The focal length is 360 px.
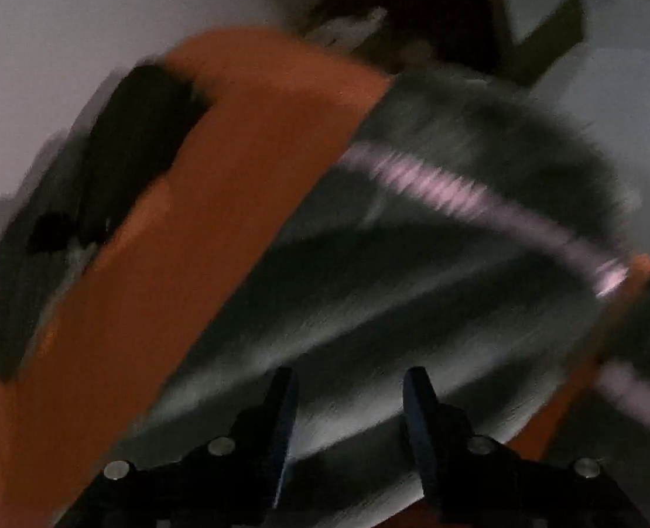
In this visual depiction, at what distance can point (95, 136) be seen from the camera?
1.353 ft

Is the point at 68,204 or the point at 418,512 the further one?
the point at 68,204

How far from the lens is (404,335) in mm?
169

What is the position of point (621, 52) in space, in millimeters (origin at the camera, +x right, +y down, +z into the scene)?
(895, -684, 684)

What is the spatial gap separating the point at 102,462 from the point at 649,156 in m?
1.07

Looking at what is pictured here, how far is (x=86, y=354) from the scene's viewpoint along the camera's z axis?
31.1cm

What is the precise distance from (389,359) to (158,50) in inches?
39.97

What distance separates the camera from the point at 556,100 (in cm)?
72.7

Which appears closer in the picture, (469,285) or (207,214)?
(469,285)

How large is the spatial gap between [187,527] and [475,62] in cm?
85.7

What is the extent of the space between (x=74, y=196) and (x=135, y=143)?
0.10 m

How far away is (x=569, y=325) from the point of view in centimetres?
14.1

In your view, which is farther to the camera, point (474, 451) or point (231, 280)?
point (231, 280)

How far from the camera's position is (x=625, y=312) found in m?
0.13

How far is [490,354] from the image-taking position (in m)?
0.15

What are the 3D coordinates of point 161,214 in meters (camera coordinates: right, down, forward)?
(-0.167, -0.052, 0.339)

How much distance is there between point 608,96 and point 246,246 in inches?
38.94

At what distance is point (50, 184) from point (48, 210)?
0.201 feet

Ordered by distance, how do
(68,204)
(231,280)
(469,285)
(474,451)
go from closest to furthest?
(474,451) < (469,285) < (231,280) < (68,204)

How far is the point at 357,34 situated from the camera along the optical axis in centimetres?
68.8

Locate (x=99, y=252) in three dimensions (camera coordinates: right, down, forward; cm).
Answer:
(-26.4, -1.7, 36.3)

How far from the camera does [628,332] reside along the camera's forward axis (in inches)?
5.02

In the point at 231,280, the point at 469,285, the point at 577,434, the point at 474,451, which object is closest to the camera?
the point at 474,451
